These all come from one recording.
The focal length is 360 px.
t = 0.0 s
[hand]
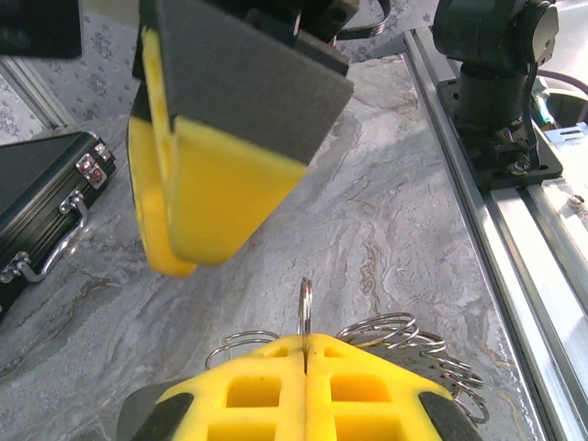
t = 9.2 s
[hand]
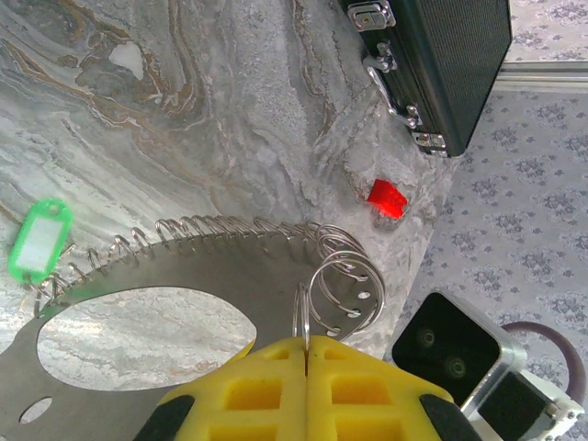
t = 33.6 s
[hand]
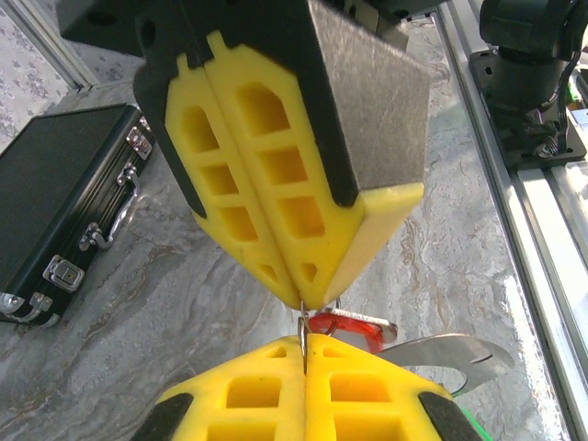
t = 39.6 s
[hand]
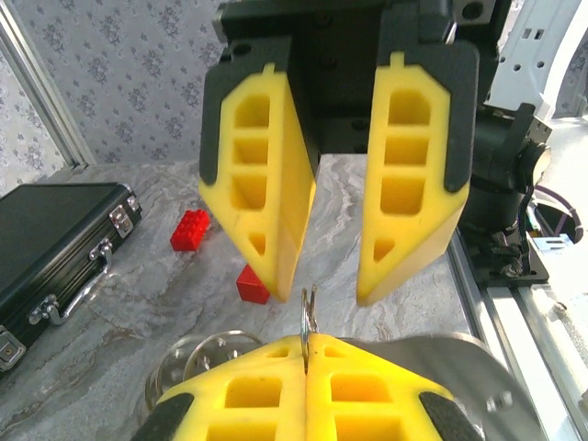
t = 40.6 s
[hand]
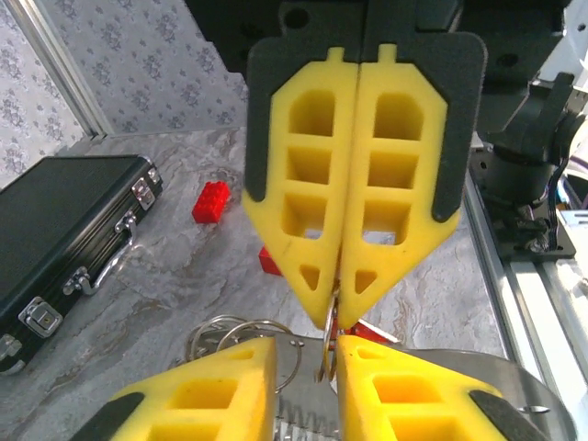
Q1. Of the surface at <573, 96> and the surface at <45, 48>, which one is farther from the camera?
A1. the surface at <45, 48>

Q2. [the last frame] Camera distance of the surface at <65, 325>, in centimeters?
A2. 39.2 cm

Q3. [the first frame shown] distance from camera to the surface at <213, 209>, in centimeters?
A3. 9.2 cm

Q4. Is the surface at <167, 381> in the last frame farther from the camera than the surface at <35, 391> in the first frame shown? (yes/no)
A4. no

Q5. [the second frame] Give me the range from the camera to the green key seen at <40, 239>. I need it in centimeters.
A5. 21.1 cm

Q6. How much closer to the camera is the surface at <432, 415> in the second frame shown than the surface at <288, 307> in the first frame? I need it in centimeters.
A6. 23.1 cm

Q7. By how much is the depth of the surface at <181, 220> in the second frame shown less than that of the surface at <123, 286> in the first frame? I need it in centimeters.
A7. 7.3 cm

